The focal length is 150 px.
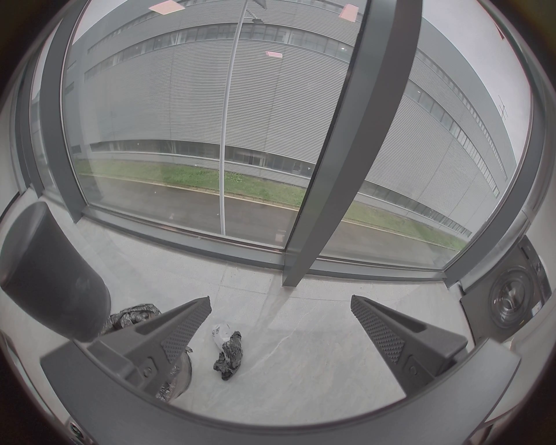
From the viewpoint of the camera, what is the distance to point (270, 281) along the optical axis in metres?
0.627

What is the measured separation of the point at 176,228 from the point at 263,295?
54.2 cm

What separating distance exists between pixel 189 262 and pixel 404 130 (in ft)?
3.170

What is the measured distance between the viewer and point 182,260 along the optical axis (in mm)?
609

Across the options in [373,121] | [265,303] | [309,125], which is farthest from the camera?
[265,303]

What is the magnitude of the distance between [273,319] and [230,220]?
17.31 inches

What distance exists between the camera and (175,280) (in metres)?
0.534

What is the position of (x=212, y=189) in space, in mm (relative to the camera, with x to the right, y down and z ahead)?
(-253, -131, 545)

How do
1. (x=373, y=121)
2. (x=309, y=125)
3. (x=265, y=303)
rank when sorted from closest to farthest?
(x=373, y=121) → (x=309, y=125) → (x=265, y=303)

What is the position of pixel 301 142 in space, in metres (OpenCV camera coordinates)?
(0.072, -0.242, 0.417)

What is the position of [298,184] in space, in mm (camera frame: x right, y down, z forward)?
(71, -134, 506)

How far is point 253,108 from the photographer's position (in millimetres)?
363

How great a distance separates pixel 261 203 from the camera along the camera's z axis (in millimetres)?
569

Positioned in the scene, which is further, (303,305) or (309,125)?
(303,305)

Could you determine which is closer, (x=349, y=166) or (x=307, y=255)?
(x=349, y=166)

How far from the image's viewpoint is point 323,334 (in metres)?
0.497

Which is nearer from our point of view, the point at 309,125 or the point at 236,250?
the point at 309,125

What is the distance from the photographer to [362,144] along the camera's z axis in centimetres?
25.7

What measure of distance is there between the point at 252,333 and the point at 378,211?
0.679 metres

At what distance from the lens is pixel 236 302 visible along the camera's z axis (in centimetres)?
53.4

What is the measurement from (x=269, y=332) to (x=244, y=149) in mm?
640

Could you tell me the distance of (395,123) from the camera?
330 mm

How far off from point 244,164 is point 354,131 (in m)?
0.349
